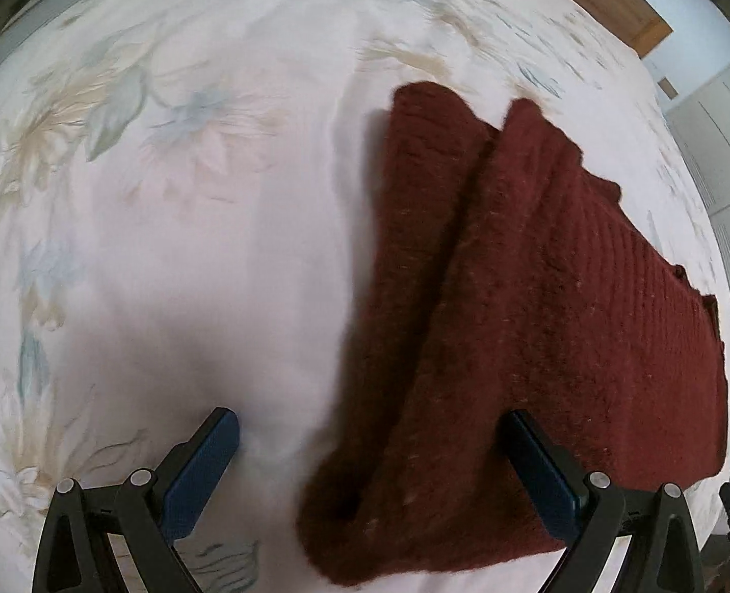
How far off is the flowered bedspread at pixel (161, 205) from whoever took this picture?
~4 inches
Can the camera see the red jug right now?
nope
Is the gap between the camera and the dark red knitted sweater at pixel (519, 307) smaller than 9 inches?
yep
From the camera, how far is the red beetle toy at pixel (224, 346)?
not found
